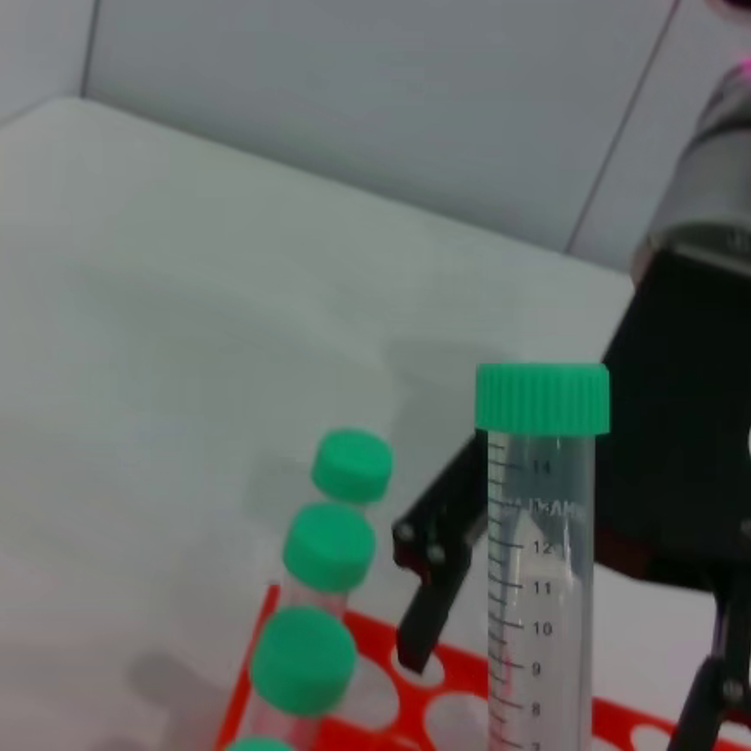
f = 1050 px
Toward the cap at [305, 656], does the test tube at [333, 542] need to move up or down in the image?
Down.
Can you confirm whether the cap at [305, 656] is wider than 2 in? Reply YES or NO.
NO.
